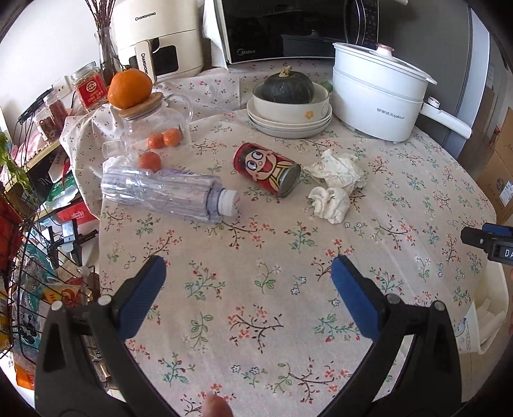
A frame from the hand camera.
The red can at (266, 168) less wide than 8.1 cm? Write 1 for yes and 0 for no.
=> 1
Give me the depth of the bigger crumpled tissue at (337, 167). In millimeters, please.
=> 246 mm
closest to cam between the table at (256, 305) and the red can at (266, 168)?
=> the table
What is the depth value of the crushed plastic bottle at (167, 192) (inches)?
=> 9.7 in
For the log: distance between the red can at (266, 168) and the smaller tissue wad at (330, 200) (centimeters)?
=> 9.0 cm
